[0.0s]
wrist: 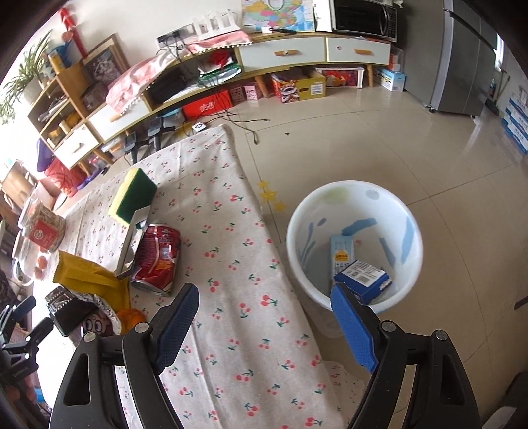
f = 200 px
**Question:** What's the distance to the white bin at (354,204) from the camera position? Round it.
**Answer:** ~31 cm

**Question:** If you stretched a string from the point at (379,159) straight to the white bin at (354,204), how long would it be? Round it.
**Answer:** ~55 cm

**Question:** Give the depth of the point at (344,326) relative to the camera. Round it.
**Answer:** ~9 cm

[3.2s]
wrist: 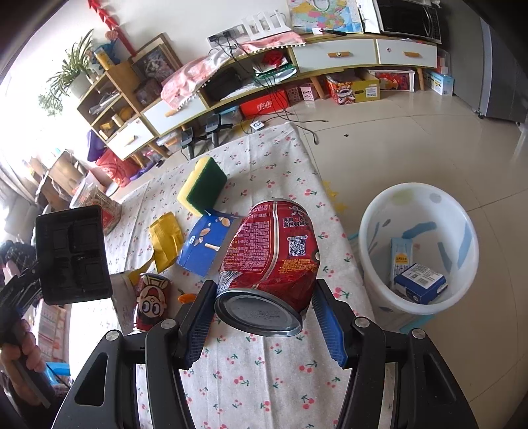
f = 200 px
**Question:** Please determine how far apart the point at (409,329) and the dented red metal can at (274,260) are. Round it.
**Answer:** ~37 cm

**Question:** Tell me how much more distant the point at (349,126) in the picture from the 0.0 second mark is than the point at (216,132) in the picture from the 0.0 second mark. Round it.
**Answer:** ~42 cm

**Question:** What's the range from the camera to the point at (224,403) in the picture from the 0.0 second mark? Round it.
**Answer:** ~16 cm

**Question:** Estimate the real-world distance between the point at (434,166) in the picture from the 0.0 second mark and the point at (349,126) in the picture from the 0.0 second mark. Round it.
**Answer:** ~45 cm

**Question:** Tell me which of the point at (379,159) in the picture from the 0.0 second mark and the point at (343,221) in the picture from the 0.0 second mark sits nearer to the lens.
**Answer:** the point at (343,221) in the picture from the 0.0 second mark

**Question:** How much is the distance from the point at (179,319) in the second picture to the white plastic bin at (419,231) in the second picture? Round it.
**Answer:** ~41 cm

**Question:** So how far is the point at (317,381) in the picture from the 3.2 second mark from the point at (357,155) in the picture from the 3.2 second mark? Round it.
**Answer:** ~77 cm

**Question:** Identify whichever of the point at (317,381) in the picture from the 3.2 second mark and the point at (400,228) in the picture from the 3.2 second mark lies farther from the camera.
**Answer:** the point at (400,228) in the picture from the 3.2 second mark

